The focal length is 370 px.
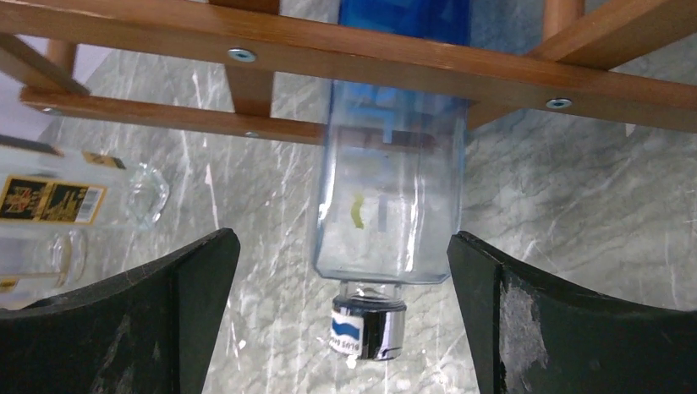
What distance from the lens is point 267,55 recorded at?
0.349 feet

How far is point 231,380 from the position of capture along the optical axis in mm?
314

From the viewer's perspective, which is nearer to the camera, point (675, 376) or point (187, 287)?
point (675, 376)

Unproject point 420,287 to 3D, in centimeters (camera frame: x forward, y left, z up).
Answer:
(22.8, -4.5, -5.6)

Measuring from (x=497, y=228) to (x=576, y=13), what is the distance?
120mm

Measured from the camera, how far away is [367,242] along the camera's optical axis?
0.147m

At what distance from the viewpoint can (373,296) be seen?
0.525ft

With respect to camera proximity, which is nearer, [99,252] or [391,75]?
[391,75]

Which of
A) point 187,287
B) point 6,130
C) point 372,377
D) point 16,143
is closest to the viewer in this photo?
point 187,287

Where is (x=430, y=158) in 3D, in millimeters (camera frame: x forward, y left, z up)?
(151, -34, 16)

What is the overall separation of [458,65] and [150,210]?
1.307 feet

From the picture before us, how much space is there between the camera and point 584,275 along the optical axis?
0.180 meters

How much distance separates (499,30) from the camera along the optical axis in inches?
8.59

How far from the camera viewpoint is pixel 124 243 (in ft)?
1.475

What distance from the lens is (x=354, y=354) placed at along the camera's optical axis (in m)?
0.152

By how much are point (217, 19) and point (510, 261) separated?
107mm

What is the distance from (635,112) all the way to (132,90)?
54.2cm

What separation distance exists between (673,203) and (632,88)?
0.085m

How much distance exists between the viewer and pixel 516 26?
21.2cm

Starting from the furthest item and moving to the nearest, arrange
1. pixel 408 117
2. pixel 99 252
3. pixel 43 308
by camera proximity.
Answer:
pixel 99 252
pixel 408 117
pixel 43 308

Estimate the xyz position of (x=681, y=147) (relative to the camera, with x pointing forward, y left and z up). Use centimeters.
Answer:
(16.4, -15.4, 2.3)

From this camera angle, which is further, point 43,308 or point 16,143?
point 16,143
